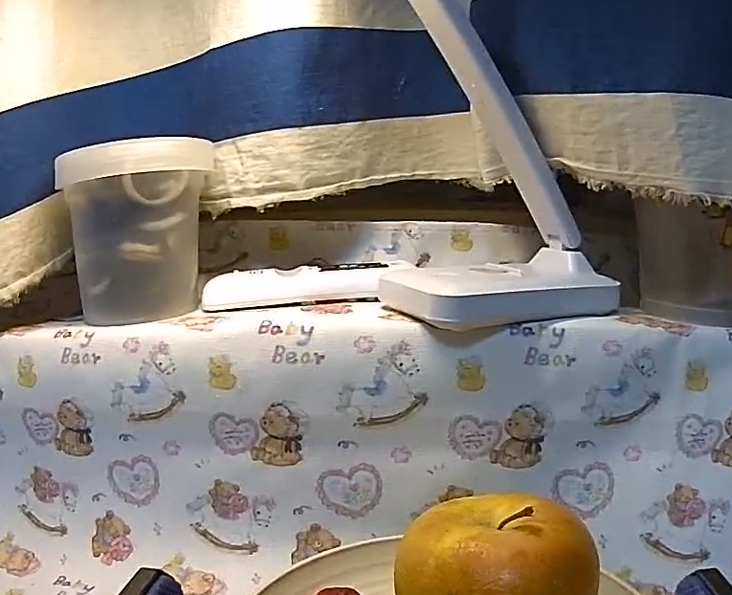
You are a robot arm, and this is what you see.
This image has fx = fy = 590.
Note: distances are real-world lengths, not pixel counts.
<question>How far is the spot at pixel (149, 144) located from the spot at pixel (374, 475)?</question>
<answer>22.6 cm</answer>
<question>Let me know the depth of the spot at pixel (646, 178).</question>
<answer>27.2 cm</answer>
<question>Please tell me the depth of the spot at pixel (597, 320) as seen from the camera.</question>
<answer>30.1 cm</answer>
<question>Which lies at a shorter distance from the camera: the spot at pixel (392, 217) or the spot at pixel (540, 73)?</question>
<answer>the spot at pixel (540, 73)</answer>
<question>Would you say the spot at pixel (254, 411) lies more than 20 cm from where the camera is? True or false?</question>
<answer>true</answer>
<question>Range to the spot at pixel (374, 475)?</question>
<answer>31.0 cm</answer>
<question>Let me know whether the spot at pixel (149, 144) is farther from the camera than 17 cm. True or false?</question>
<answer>true</answer>
